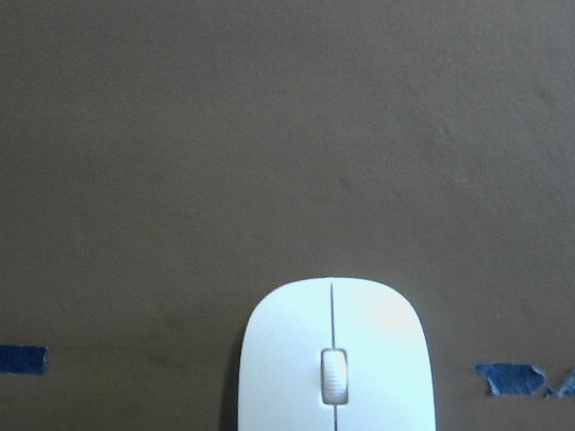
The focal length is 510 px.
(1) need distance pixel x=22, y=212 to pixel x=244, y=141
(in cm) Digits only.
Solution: 8.0
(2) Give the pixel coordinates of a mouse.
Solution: x=338, y=392
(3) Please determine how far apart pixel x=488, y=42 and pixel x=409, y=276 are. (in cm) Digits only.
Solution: 7.8
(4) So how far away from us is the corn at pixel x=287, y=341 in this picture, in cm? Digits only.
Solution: not in the image
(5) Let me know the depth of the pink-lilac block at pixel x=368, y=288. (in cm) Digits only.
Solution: not in this picture
